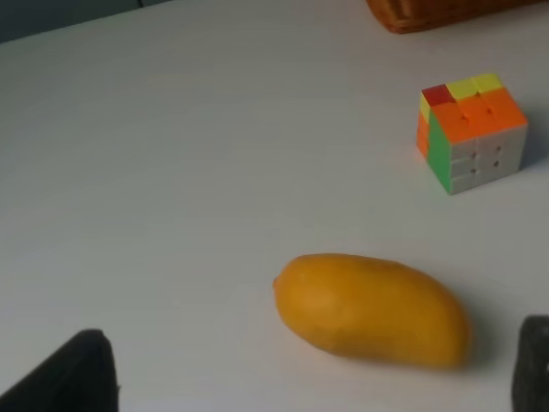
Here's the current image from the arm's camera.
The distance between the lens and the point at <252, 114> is 56 cm.
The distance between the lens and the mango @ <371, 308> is 37 cm.
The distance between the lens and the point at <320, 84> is 57 cm.
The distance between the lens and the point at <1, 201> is 53 cm.
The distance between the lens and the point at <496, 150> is 45 cm.
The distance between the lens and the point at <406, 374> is 40 cm.
